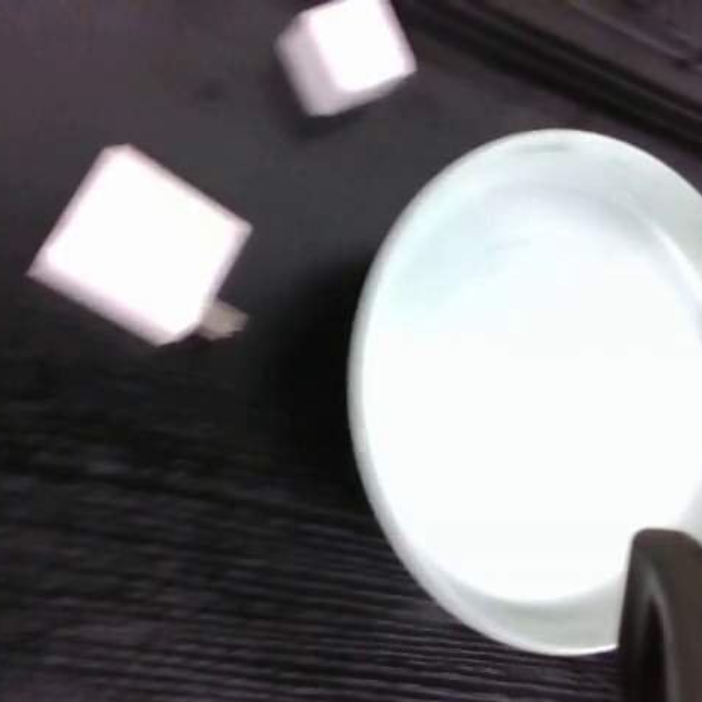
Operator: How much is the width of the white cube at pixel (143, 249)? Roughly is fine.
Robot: about 58 millimetres
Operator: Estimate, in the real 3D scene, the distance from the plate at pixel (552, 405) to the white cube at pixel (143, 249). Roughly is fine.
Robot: about 162 millimetres
